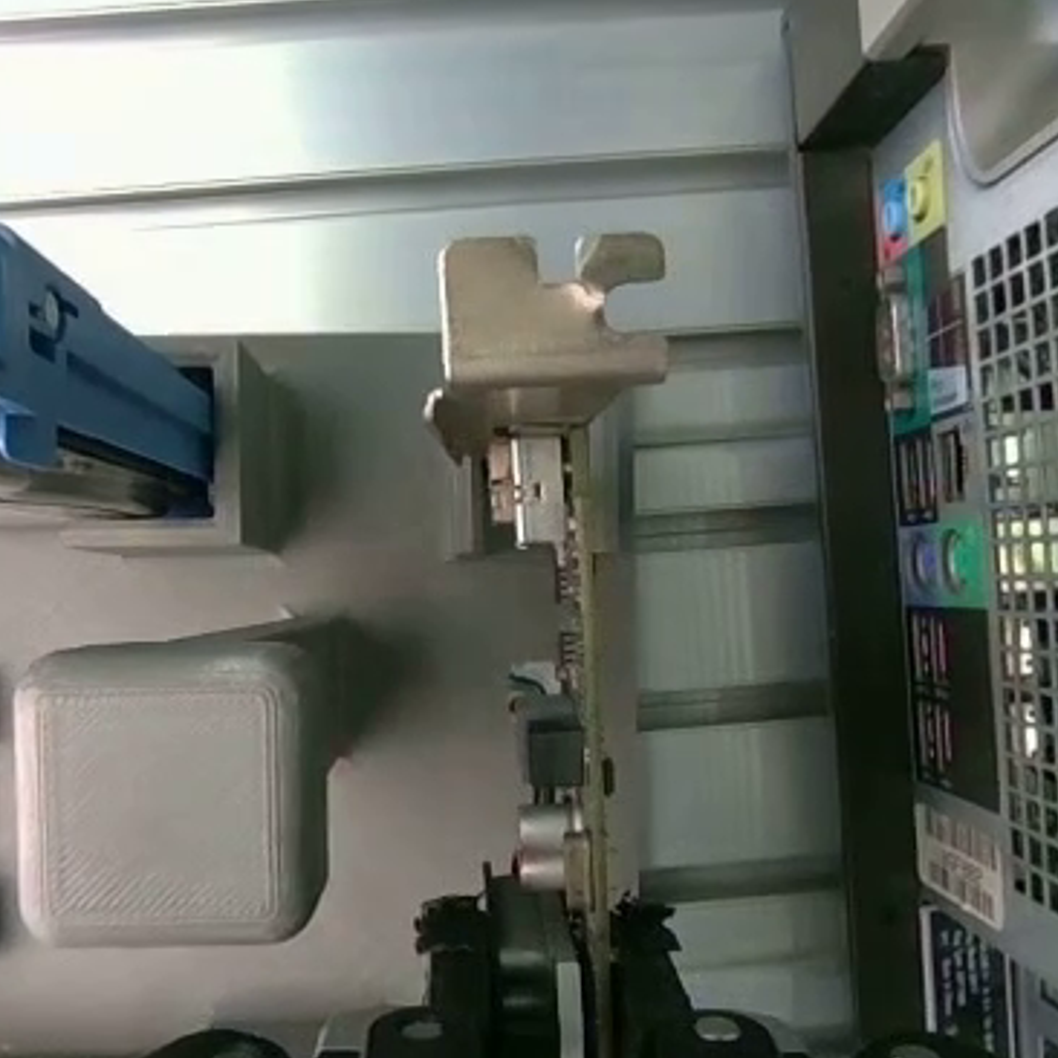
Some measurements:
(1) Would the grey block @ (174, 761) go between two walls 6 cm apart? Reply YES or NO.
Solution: YES
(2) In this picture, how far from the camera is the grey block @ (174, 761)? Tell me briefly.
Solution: The z-distance from the camera to the grey block @ (174, 761) is 4.3 in.
